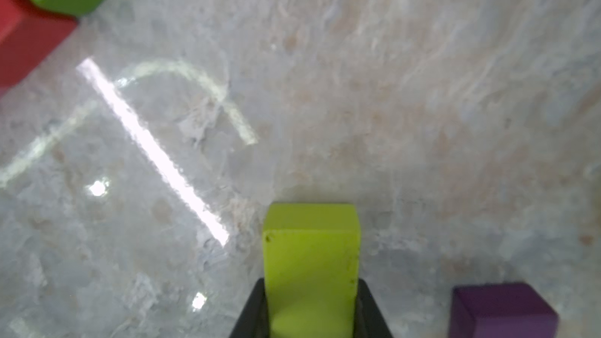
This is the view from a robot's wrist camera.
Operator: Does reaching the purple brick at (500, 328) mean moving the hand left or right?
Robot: Right, that's it.
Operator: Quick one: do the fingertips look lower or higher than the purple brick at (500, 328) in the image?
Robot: The fingertips are higher in the image.
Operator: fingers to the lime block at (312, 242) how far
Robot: Estimated at 3.0 centimetres.
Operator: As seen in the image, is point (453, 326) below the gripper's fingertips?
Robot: Yes.
